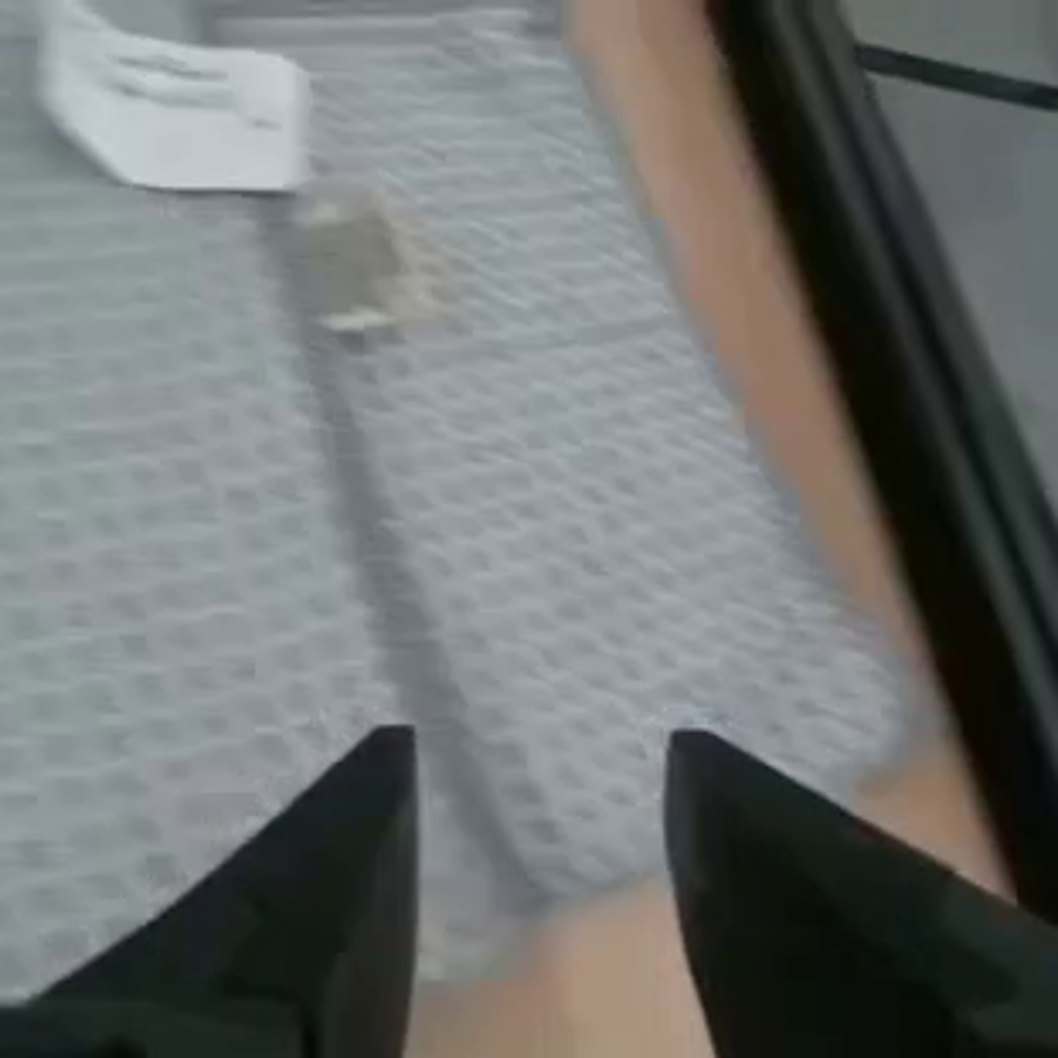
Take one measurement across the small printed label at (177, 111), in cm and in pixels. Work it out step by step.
True size: about 5.2 cm
Endpoints: (40, 74), (303, 146)
Size in pixels = sqrt((303 - 40)^2 + (146 - 74)^2) = 273 px
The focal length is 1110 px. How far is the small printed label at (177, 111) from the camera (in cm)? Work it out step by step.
Distance = focal length * true size / size in pixels = 1110 * 5.2 / 273 = 21.1 cm
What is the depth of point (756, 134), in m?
0.277
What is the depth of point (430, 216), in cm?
23.2
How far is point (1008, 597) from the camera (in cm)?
21.4
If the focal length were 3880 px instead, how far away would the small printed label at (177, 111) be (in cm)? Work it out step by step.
Distance = focal length * true size / size in pixels = 3880 * 5.2 / 273 = 73.9 cm
